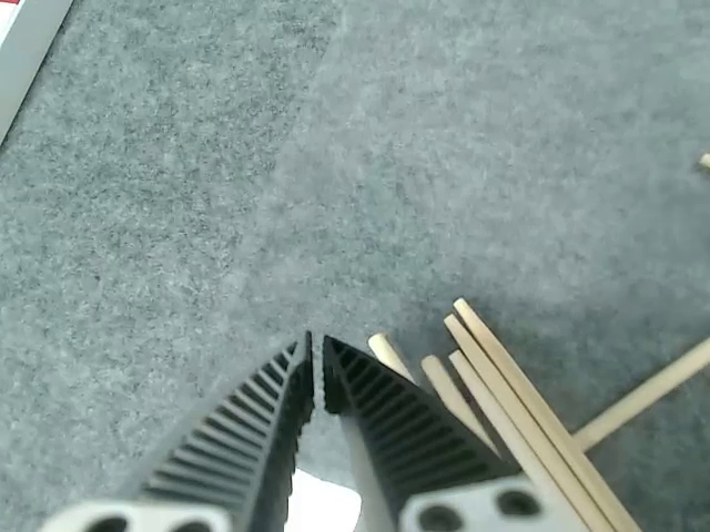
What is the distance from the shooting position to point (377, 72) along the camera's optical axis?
187 millimetres

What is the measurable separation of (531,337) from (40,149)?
207mm

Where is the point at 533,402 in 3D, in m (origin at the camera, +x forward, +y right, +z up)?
(0.136, 0.049, -0.037)

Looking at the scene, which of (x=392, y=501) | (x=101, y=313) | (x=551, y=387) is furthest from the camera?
(x=101, y=313)

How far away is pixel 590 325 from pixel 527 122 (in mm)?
71

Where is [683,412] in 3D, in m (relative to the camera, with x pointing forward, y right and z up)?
(0.148, 0.098, -0.043)

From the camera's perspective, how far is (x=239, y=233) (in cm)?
18.6

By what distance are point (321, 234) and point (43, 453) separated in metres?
0.130

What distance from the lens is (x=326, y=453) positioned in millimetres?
164

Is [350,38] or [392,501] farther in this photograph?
[350,38]

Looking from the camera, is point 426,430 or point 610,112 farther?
point 610,112

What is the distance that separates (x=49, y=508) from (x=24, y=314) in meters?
0.073

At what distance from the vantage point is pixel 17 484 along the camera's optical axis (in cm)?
18.4

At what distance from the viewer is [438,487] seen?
0.260 feet

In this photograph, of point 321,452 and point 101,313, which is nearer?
point 321,452

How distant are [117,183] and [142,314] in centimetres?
5.4

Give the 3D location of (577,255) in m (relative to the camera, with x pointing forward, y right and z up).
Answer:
(0.162, 0.073, 0.003)

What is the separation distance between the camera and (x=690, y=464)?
0.145 metres

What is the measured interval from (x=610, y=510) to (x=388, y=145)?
5.06 inches

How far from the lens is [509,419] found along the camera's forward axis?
13.6cm

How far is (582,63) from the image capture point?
0.173 m

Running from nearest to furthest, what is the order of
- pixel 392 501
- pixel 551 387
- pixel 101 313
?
pixel 392 501 → pixel 551 387 → pixel 101 313

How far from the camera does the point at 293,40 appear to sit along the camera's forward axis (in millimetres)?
197
